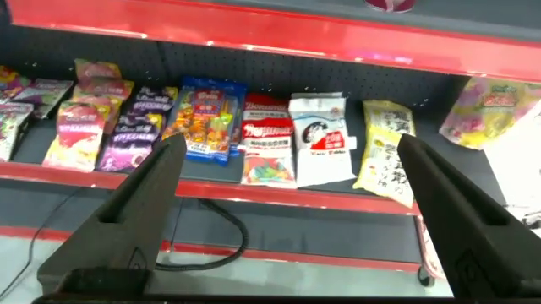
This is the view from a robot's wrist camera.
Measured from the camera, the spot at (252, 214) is 100.8 centimetres away.
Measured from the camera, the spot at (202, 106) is 69.1 centimetres away.
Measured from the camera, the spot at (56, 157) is 62.7 centimetres away.
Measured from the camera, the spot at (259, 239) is 97.1 centimetres away.
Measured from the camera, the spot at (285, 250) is 96.2 centimetres away.
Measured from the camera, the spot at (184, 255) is 97.4 centimetres away.
